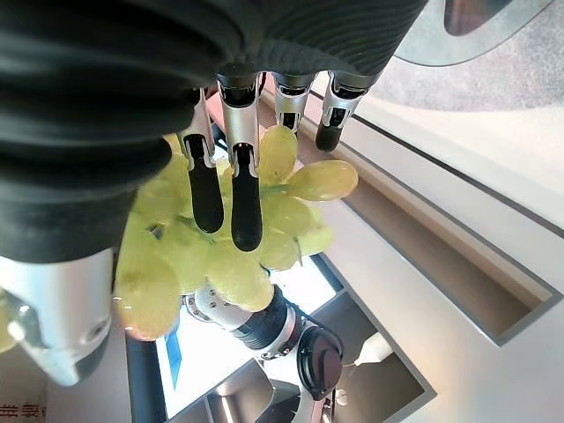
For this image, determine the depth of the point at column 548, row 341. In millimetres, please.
973 millimetres
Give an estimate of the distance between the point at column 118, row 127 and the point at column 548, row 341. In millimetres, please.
1446 millimetres
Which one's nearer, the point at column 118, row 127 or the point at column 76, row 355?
The point at column 118, row 127
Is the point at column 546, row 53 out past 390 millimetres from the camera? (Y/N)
Y
